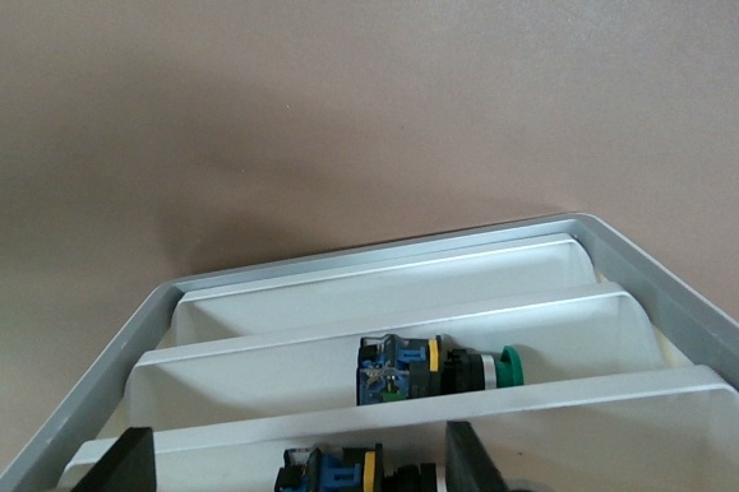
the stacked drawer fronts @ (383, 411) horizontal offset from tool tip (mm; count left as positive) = -29
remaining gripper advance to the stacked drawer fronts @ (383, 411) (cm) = 2.4
